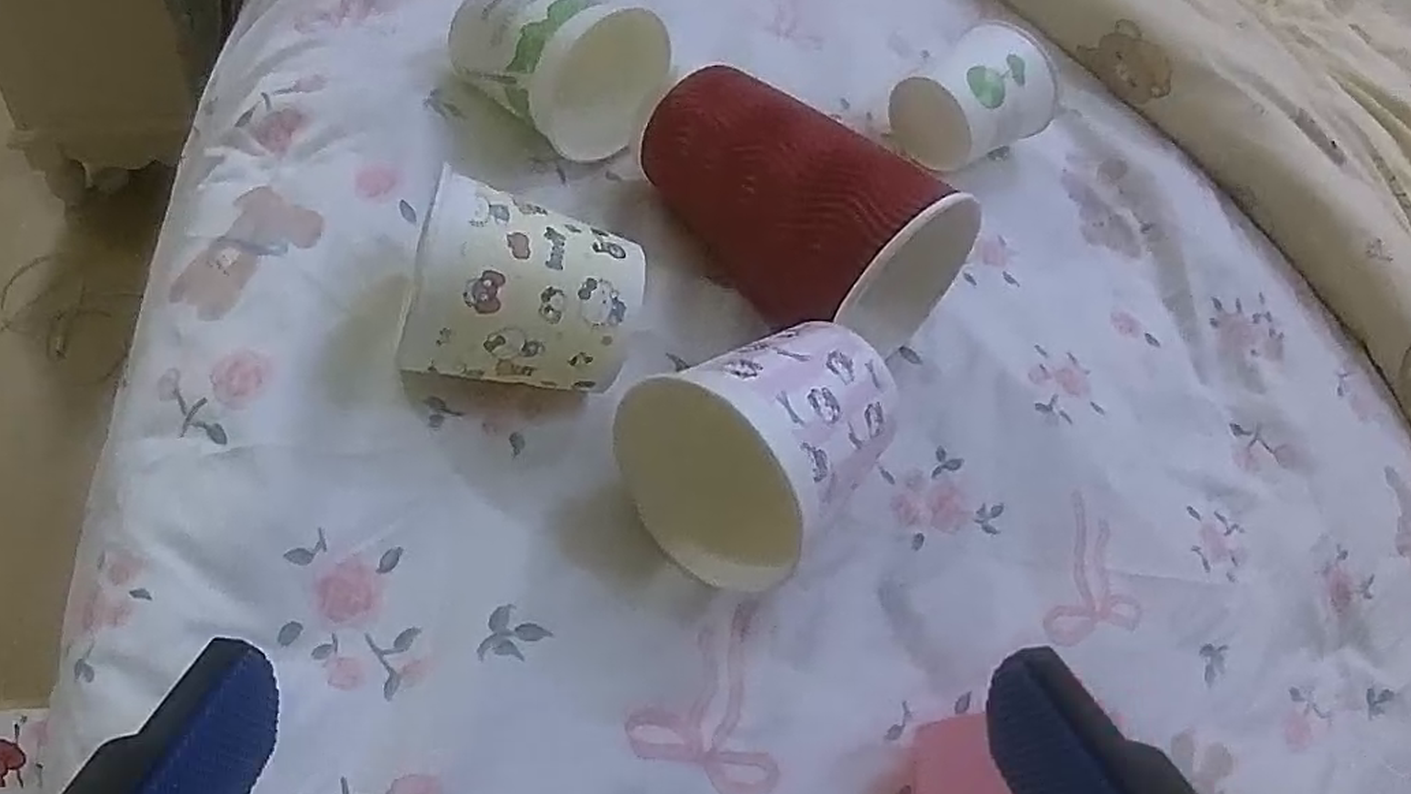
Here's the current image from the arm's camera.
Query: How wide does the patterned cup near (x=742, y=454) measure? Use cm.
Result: 6.1 centimeters
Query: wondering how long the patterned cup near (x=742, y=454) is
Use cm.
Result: 8.6 centimeters
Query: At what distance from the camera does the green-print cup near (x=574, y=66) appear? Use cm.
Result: 31.6 centimeters
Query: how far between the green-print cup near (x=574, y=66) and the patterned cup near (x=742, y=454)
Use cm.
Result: 18.3 centimeters
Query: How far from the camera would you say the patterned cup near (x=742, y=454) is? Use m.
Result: 0.224 meters
